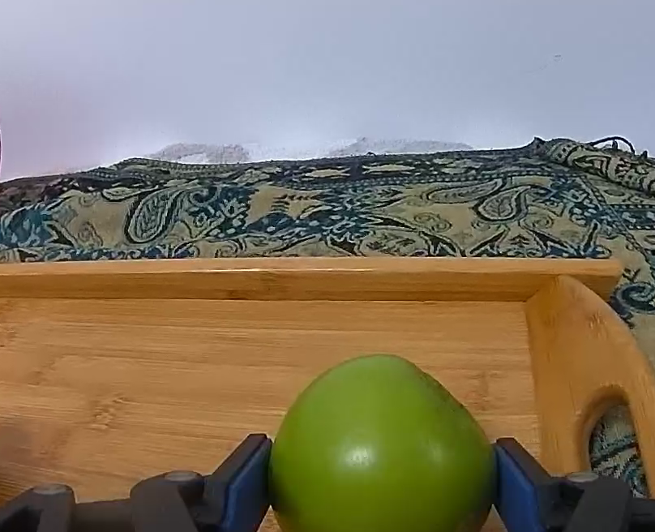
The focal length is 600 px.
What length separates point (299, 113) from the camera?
1.793 feet

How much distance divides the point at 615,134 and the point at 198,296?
0.41m

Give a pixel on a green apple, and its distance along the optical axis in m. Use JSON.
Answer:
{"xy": [381, 470], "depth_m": 0.109}

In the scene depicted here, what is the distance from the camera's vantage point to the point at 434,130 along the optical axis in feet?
1.74

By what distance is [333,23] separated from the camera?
499 millimetres

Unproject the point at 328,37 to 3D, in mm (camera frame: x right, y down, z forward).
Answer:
(-2, -200, 506)

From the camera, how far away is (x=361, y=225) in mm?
357

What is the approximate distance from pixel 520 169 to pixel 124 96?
388 mm

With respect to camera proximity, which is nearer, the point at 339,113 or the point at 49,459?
the point at 49,459

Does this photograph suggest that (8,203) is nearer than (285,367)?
No

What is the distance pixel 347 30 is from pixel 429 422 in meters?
0.45

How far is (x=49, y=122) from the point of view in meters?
0.60

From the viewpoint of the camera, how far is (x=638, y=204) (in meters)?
0.35

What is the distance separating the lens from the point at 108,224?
1.266 ft

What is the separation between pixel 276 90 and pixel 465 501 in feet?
1.58

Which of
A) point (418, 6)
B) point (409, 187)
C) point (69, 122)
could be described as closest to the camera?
point (409, 187)

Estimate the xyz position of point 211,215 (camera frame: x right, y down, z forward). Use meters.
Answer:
(-0.075, -0.033, 0.385)

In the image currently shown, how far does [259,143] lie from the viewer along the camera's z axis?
56.8cm
